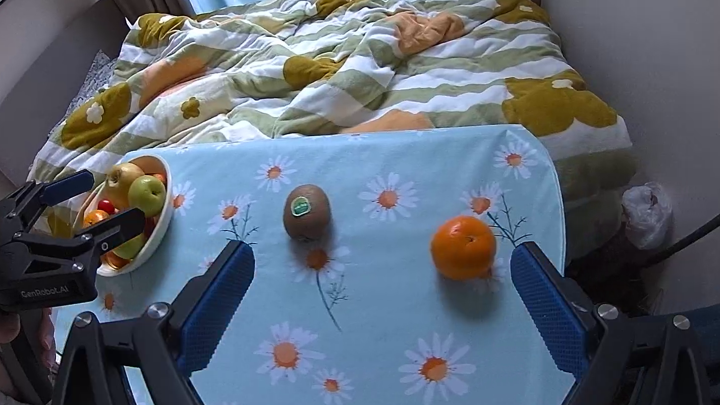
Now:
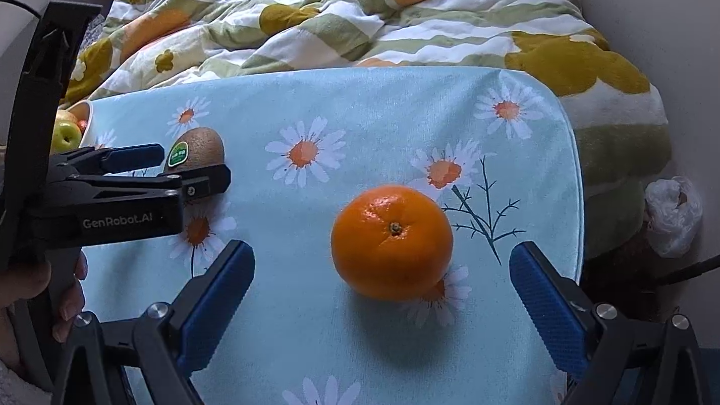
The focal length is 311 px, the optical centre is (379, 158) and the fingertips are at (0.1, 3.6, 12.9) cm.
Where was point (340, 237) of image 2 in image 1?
[439, 247]
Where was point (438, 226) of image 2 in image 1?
[490, 235]
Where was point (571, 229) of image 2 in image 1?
[558, 233]
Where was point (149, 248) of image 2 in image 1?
[270, 277]
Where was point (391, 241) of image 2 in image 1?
[470, 245]
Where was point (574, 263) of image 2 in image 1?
[561, 258]
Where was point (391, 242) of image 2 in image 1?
[470, 245]
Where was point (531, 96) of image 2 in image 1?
[529, 149]
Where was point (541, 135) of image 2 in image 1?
[537, 175]
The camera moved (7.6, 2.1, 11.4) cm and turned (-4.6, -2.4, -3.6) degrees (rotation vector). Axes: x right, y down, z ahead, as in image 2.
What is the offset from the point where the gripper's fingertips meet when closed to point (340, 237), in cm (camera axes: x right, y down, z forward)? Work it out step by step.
Same point in image 1: (439, 247)
Lens distortion: small
Corrected for the turn = (439, 247) rotated by (4.6, 2.4, 3.6) degrees = (446, 225)
Disparity in x = 446 - 340 = 106 px
Pixels from centre = 446 - 379 = 67 px
Depth = (focal length * move right - pixels from centre * move ahead) / disparity = (311 * 7.6 - 67 * 11.4) / 106 = (2363.6 - 763.8) / 106 = 1599.8 / 106 = 15.1 cm
Right of the camera: about -1.9 cm
Down from the camera: about 4.0 cm
From the fingertips = (right, down, depth) - fingertips = (-1.9, 4.0, 15.1) - (0.1, 3.6, 12.9) = (-2.0, 0.4, 2.2) cm
Between the fingers? no
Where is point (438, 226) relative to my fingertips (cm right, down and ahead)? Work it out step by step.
Same point in image 1: (490, 235)
Lens distortion: too large to triangulate
Estimated depth: about 13.7 cm
Right of the camera = (x - centre x) * depth / focal length = (438 - 379) * 13.7 / 311 = 2.6 cm
Down from the camera = (y - centre y) * depth / focal length = (226 - 158) * 13.7 / 311 = 3.0 cm
From the fingertips = (right, down, depth) - fingertips = (2.6, 3.0, 13.7) - (0.1, 3.6, 12.9) = (2.5, -0.6, 0.8) cm
Between the fingers? maybe
